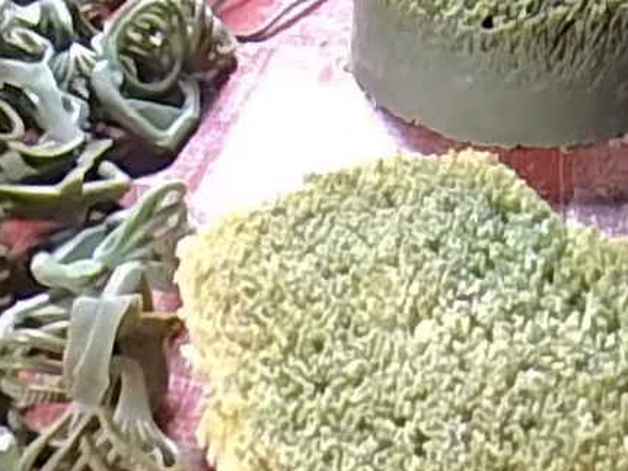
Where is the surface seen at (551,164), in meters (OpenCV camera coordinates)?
(0.066, -0.019, 0.251)

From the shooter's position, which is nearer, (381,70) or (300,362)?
(300,362)

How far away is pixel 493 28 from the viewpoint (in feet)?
0.78

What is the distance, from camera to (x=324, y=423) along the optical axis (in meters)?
0.15

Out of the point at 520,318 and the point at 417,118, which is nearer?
the point at 520,318

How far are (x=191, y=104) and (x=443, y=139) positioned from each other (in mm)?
75

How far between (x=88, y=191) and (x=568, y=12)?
5.18 inches

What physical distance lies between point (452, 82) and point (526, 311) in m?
0.10

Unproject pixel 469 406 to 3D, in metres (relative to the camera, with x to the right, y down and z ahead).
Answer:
(0.026, 0.028, 0.152)

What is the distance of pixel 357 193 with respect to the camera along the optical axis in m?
0.19

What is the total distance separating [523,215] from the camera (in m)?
0.18

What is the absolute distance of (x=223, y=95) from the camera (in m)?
0.29

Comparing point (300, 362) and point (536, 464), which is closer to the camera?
point (536, 464)

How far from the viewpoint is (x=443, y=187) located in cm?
18.9

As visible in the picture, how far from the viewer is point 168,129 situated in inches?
10.82

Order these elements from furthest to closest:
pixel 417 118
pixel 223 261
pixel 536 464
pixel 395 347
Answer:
pixel 417 118 → pixel 223 261 → pixel 395 347 → pixel 536 464

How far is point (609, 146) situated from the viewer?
0.834 ft

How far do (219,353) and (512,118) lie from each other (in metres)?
0.12

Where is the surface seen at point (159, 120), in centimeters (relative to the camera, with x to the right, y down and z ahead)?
(-4.2, -3.3, 27.4)

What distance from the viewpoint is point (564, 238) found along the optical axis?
17.5 cm

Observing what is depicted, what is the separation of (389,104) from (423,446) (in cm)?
14.5

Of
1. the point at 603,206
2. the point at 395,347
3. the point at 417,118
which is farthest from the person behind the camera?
the point at 417,118
